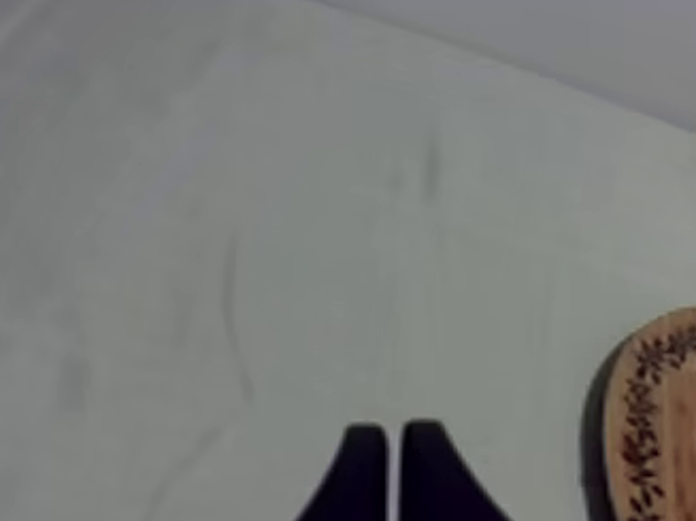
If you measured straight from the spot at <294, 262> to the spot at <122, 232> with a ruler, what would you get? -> about 0.090 m
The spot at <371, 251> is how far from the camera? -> about 0.446 m
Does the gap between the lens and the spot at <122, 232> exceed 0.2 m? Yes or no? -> yes
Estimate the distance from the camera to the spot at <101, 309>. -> about 0.370 m
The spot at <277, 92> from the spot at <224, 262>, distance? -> about 0.175 m
